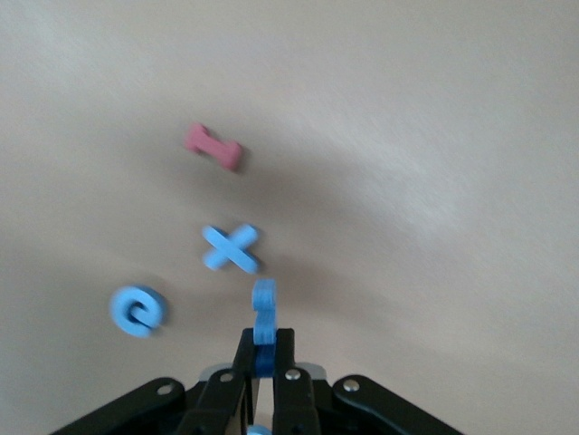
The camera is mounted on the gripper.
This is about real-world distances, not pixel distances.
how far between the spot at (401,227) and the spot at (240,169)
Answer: Around 4.0 inches
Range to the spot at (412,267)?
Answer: Around 8.2 inches
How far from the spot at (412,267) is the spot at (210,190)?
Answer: Around 5.1 inches
